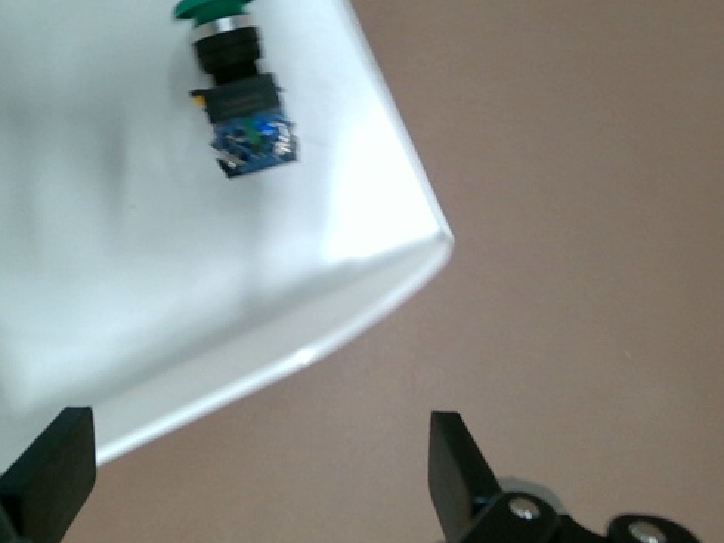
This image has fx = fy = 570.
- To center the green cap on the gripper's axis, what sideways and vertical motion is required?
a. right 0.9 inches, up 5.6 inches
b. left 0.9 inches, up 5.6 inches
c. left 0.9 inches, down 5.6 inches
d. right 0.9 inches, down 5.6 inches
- b
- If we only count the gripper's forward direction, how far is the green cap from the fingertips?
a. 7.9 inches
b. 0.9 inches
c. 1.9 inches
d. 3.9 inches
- d
